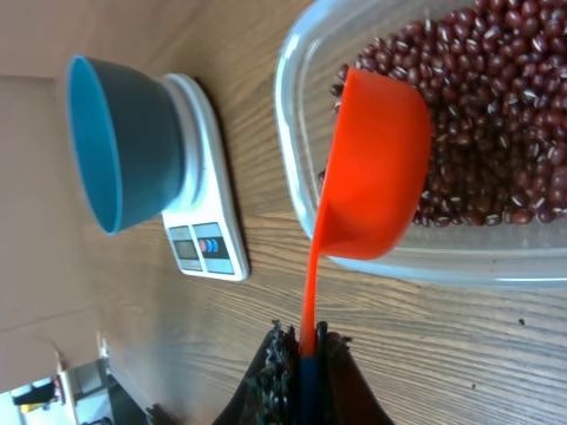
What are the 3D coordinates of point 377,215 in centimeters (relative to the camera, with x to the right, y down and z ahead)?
(2.6, 0.1, 10.5)

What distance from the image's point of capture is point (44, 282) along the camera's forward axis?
105.7 centimetres

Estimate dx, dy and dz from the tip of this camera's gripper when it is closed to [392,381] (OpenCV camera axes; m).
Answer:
(0.067, 0.082, 0.163)

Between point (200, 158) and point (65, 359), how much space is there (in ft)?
3.19

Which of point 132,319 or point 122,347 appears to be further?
point 122,347

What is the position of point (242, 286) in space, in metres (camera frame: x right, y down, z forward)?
(-0.042, 0.077, 0.406)

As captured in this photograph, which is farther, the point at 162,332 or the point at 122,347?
the point at 122,347

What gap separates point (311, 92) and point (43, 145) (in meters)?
1.09

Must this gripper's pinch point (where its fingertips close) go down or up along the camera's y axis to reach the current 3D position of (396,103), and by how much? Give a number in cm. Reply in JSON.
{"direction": "up", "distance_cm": 6.6}

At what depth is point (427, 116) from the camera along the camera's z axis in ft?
0.37

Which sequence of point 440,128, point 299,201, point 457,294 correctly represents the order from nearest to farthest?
1. point 440,128
2. point 299,201
3. point 457,294

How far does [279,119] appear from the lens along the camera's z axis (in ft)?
0.61

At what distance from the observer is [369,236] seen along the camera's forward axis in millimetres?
108

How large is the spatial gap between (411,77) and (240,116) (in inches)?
8.33

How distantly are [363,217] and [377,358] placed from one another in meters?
0.20

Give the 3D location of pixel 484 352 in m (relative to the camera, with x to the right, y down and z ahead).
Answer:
(0.110, 0.076, 0.199)

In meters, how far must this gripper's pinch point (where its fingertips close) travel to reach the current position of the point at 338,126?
0.06

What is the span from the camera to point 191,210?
1.361ft

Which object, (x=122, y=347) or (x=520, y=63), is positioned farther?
(x=122, y=347)

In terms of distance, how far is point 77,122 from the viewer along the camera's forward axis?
1.406 ft

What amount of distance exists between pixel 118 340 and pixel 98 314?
19.7 centimetres

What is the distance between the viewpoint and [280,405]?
6.1 centimetres

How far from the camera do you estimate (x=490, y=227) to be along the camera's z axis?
0.513 ft

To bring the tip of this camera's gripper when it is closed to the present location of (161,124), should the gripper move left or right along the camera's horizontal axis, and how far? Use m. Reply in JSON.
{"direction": "left", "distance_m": 0.113}

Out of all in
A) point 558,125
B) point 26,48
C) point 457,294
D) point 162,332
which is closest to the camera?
point 558,125

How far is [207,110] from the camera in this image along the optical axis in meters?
0.37

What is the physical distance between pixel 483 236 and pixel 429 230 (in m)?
0.03
